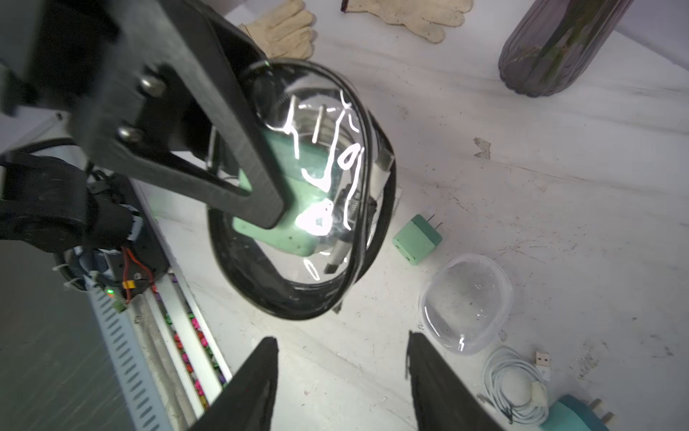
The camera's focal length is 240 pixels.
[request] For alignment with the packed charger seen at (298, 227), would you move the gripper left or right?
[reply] Left
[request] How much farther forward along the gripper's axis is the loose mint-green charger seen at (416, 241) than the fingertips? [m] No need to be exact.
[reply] About 0.18 meters
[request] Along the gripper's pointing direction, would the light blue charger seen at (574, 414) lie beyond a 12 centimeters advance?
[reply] No
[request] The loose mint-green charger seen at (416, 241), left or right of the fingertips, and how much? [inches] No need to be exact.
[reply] 4 inches right
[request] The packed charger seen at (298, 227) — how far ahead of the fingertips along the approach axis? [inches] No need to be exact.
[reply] About 1 inch
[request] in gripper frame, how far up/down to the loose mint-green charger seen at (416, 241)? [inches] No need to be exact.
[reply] 3 inches down
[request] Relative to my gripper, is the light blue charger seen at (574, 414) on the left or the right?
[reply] Right
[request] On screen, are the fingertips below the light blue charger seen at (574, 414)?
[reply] No
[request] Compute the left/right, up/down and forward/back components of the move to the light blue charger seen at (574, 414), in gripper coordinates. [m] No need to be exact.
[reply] 0.22 meters right, then 0.18 meters down, then 0.06 meters forward
